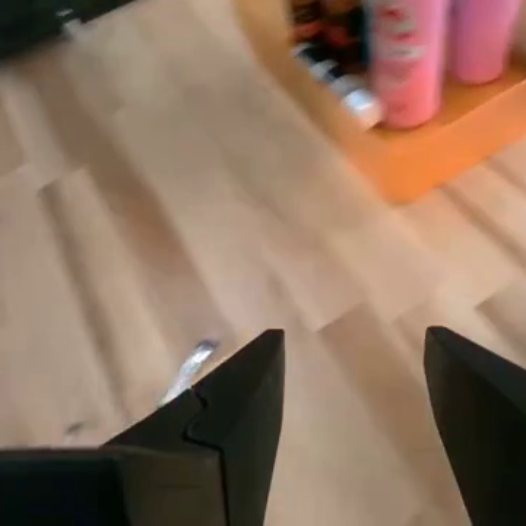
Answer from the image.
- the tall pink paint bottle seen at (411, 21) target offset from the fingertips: 4.9 centimeters to the right, 9.5 centimeters up and 24.2 centimeters forward.
